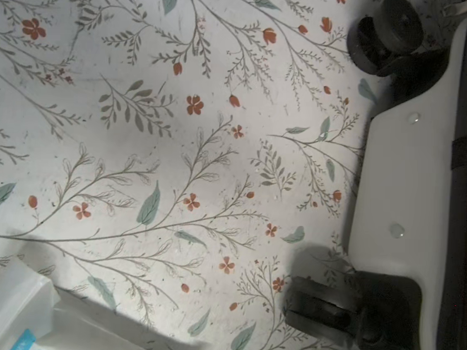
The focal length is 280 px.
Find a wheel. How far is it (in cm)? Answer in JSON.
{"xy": [398, 24], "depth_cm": 26.8}
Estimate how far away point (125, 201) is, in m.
0.223
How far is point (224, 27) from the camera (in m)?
0.255
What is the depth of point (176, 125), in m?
0.238
